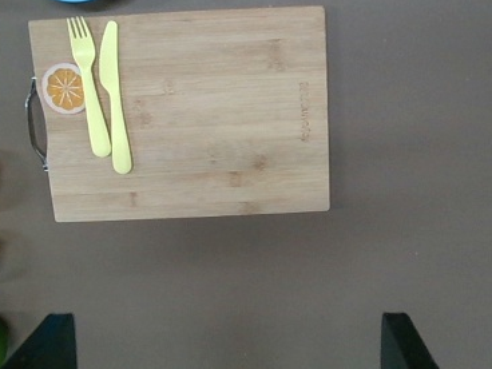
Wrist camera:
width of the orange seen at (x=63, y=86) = 0.044 metres
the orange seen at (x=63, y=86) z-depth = 0.581 metres
